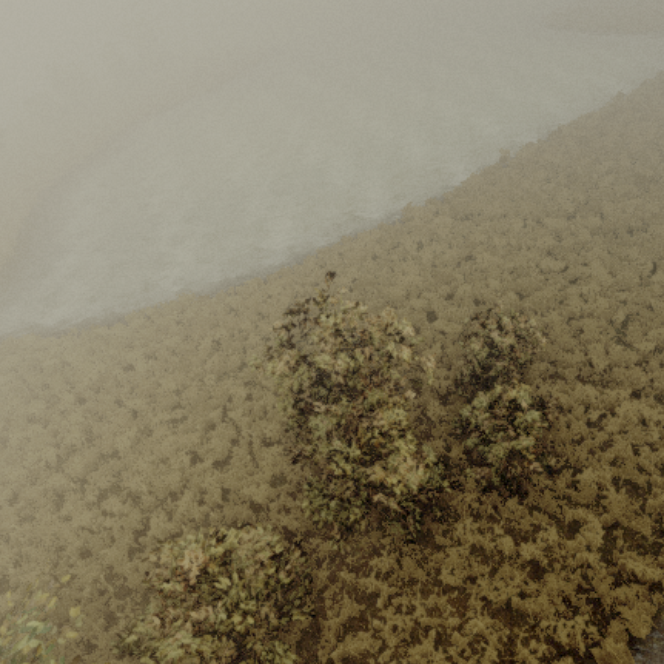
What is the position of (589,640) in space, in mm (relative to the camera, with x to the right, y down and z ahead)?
(4642, 5497, 8955)

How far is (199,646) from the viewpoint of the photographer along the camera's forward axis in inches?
303

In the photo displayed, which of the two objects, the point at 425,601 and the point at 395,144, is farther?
the point at 395,144

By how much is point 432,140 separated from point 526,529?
25782 millimetres

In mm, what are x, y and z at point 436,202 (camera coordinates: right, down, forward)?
(4922, -6077, 22345)

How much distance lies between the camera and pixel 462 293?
679 inches

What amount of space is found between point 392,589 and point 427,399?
16.5ft

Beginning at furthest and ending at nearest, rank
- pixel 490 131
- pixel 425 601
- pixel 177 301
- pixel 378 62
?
pixel 378 62 > pixel 490 131 > pixel 177 301 > pixel 425 601

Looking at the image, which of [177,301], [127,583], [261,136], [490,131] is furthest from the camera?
[261,136]

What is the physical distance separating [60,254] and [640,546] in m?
27.9

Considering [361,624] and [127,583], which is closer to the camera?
[361,624]

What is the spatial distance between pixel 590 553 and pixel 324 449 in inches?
229

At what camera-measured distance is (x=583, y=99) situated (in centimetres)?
3099

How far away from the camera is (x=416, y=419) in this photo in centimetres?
1388

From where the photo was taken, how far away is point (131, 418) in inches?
628

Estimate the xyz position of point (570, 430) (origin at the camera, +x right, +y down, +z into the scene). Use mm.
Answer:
(5934, 2408, 12031)

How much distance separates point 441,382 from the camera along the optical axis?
13.9m

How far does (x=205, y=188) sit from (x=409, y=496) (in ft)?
84.6

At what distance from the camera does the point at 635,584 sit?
928 centimetres
